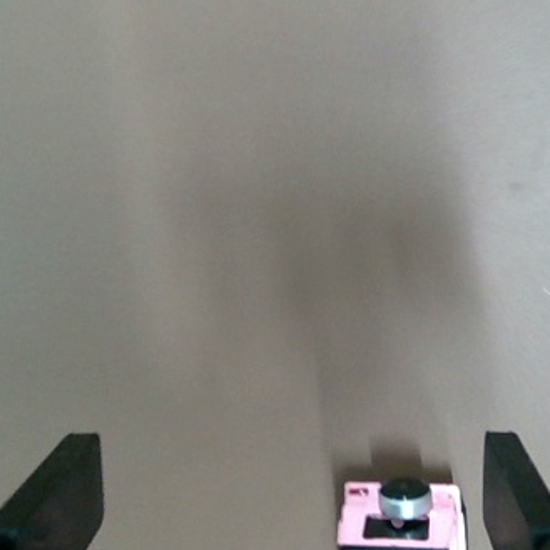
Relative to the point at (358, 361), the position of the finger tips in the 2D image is lower.
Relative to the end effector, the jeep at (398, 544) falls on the right.
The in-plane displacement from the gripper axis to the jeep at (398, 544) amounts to 0.034 m right and 0.071 m down.
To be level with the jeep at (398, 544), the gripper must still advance 0.067 m.
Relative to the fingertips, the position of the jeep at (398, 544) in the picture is lower.
